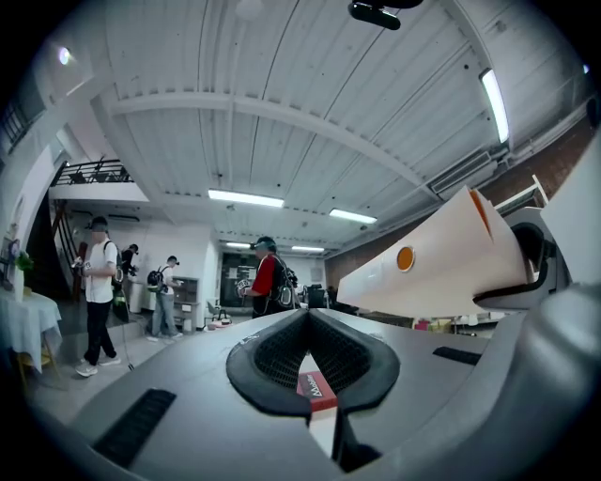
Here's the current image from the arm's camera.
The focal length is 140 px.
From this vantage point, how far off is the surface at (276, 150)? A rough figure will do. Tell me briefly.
In camera coordinates, the surface at (276, 150) has a depth of 6 ft.
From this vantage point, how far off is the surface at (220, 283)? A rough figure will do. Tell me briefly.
In camera coordinates, the surface at (220, 283) has a depth of 14 ft.
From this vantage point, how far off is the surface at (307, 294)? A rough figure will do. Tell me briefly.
In camera coordinates, the surface at (307, 294) has a depth of 13 ft.
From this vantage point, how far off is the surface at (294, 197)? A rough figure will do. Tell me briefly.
In camera coordinates, the surface at (294, 197) has a depth of 9 ft.
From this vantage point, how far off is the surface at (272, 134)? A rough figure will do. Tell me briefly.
In camera coordinates, the surface at (272, 134) has a depth of 5 ft.
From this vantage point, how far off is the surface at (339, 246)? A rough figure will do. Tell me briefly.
In camera coordinates, the surface at (339, 246) has a depth of 17 ft.
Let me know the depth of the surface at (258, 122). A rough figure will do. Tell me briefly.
The camera is separated from the surface at (258, 122) by 4 ft.
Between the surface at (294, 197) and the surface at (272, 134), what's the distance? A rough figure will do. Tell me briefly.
Between the surface at (294, 197) and the surface at (272, 134), the distance is 4 ft.
